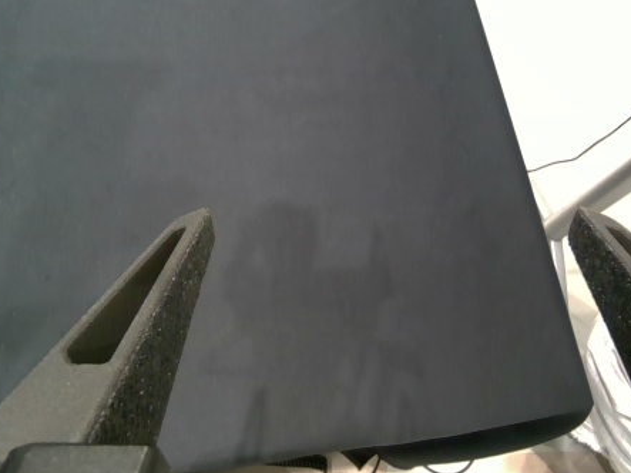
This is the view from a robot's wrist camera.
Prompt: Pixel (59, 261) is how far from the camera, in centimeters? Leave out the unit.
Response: 35.6

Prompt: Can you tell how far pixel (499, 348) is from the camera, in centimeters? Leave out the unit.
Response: 34.9

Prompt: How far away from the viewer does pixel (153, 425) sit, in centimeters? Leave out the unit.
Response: 8.8

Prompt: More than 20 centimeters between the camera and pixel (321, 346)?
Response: yes

